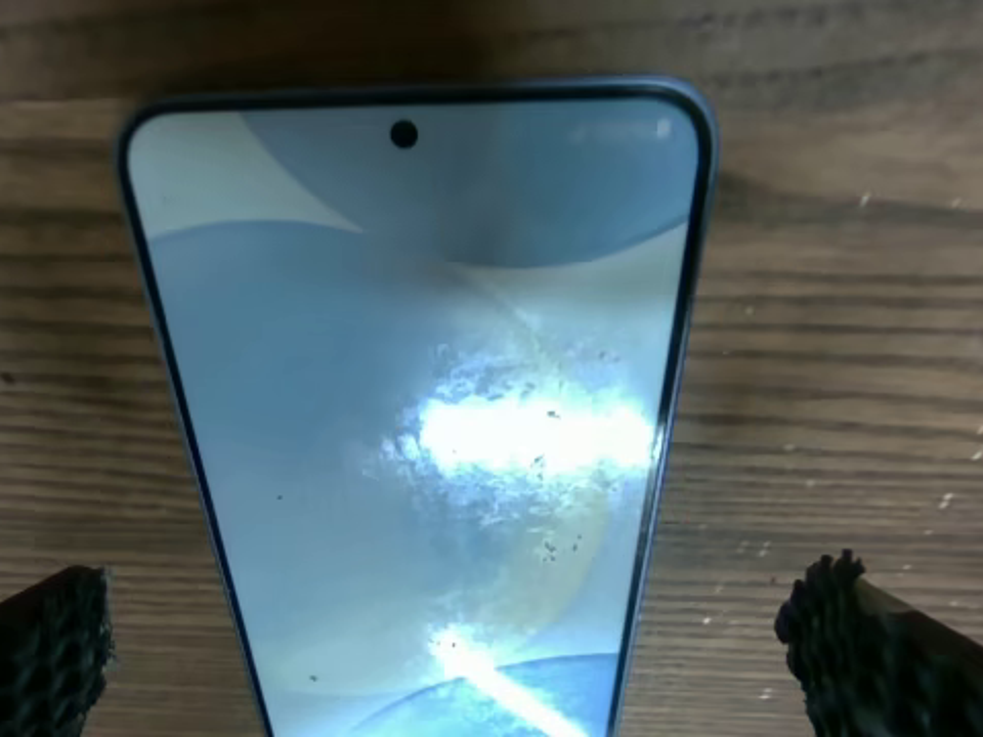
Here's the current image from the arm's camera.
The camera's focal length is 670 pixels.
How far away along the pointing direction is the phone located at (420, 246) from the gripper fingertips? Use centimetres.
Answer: 1.7 cm.
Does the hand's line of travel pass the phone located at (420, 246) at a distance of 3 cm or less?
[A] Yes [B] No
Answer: B
